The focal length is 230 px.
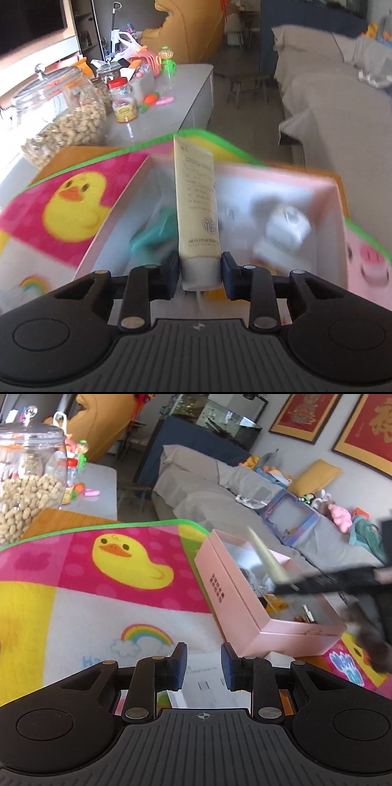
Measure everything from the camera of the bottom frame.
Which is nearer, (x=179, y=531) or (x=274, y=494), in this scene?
(x=179, y=531)

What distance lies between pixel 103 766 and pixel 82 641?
16.3 cm

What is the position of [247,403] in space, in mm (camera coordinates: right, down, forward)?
(666, -2515, 2214)

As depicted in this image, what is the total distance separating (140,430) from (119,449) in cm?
57.2

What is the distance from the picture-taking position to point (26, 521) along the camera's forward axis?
13.73 inches

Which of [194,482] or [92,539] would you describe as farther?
[194,482]

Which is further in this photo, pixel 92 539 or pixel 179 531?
pixel 179 531

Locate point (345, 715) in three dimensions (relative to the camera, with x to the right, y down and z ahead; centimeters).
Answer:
(4.5, 3.8, 5.0)

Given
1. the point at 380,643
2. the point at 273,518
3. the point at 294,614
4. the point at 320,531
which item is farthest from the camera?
the point at 273,518

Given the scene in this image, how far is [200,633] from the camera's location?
262 mm

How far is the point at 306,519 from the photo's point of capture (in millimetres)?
1166

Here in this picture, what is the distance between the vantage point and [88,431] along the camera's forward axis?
1310mm

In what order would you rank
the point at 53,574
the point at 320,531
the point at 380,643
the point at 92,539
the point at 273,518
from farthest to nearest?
1. the point at 273,518
2. the point at 320,531
3. the point at 92,539
4. the point at 53,574
5. the point at 380,643

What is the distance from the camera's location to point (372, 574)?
179mm

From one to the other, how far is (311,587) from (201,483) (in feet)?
4.877

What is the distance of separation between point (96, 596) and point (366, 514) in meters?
1.460

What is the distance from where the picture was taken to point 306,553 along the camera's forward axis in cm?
119.7

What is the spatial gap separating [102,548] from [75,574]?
73 mm

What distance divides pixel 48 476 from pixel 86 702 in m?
0.536

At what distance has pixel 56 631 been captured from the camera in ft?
0.563

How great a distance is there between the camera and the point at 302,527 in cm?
118.7

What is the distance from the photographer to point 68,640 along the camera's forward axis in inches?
6.80

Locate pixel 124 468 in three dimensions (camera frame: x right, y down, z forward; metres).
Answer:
(-0.993, -1.652, 2.654)
